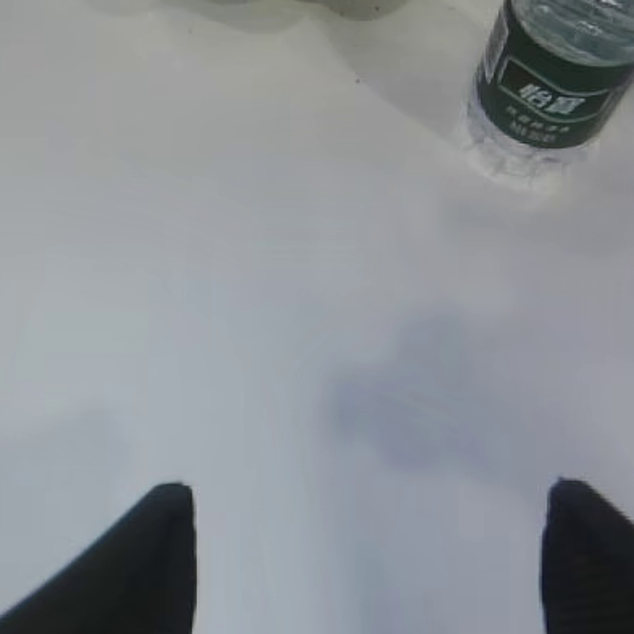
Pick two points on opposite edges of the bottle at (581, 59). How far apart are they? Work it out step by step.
Physical span ≈ 5.4 cm
Opposite edges: (500, 12), (626, 86)
Span in the image = √((626 − 500)² + (86 − 12)²) = 146 px
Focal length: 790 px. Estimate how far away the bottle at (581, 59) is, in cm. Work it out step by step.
Distance from the camera = focal length × physical span / span in the image = 790 × 5.4 / 146 = 29.2 cm
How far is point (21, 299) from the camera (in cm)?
31.4
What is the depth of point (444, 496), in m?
0.304
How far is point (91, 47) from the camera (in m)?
0.354
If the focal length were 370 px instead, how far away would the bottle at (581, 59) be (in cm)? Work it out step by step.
Distance from the camera = focal length × physical span / span in the image = 370 × 5.4 / 146 = 13.7 cm
